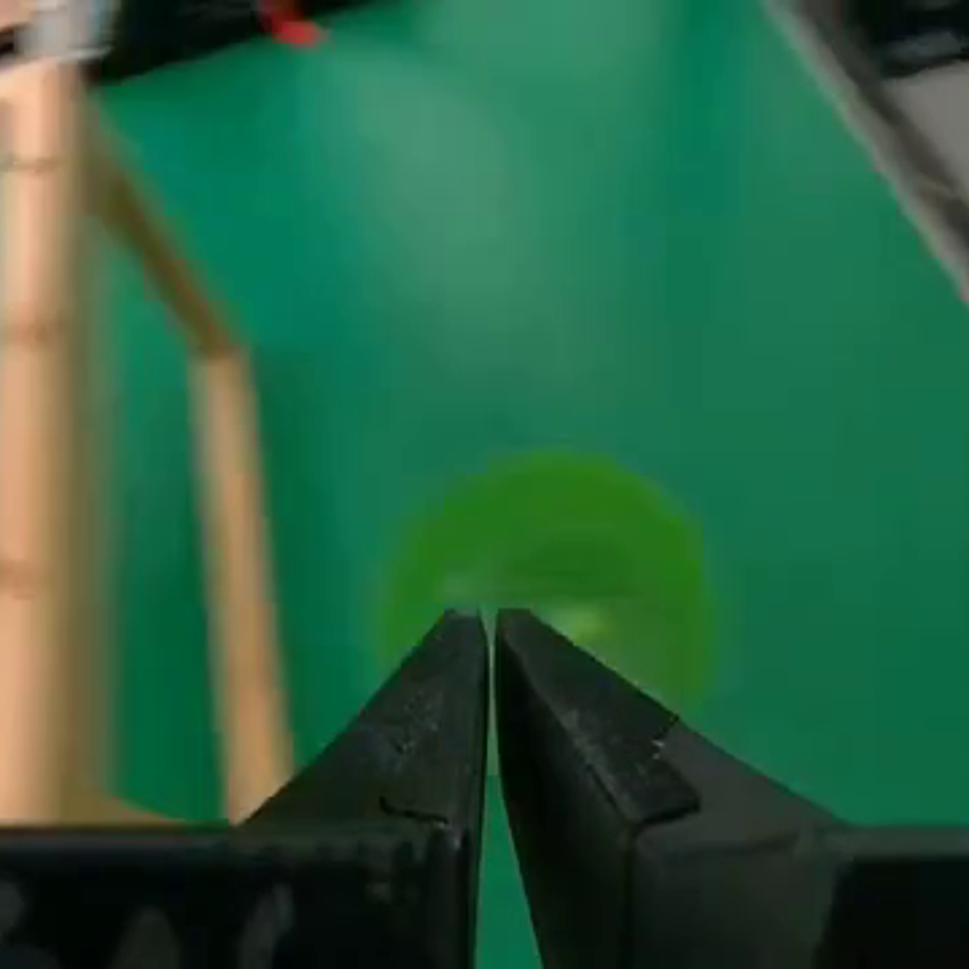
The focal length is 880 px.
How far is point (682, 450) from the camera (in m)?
0.353
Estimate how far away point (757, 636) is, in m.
0.312
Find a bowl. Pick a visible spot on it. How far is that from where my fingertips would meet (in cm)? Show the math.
Where the fingertips would meet: pixel (489, 646), depth ~ 11.0 cm
Bowl: pixel (550, 571), depth ~ 33.5 cm
Ahead = object depth - fingertip depth = 33.5 - 11.0 = 22.5 cm
Right of the fingertips ~ 4.4 cm
Down from the fingertips ~ 1.1 cm
Straight-line distance = sqrt(ahead**2 + right**2 + down**2) = sqrt(22.5**2 + 4.4**2 + 1.1**2) = 23.0 cm
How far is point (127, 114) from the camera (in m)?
0.530
